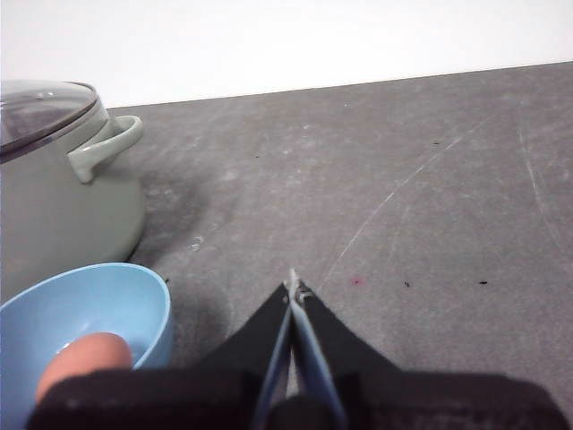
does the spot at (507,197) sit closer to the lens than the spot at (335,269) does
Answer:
No
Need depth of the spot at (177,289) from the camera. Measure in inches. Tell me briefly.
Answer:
Around 13.0 inches.
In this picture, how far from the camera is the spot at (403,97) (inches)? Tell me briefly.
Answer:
Maybe 25.4 inches.
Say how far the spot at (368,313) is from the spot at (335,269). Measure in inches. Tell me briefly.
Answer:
2.1 inches
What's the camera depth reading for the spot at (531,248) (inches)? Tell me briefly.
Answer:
That's 12.3 inches.
